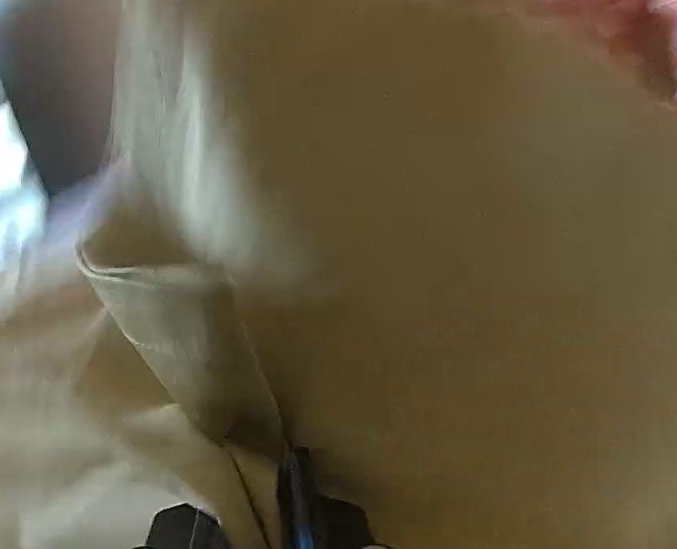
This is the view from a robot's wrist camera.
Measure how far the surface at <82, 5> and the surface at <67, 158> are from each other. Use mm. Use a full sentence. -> The vector from the surface at <82, 5> to the surface at <67, 158> has a length of 308 millimeters.
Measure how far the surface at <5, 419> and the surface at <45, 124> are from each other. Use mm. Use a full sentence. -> The vector from the surface at <5, 419> to the surface at <45, 124> has a length of 781 millimeters.
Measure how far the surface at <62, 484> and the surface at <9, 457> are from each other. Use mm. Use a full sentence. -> The vector from the surface at <62, 484> to the surface at <9, 457> has a length of 43 millimeters.
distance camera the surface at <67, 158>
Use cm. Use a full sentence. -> Along the camera's viewing axis, the surface at <67, 158> is 84.1 centimeters out.
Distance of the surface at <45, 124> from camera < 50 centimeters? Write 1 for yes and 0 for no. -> 0
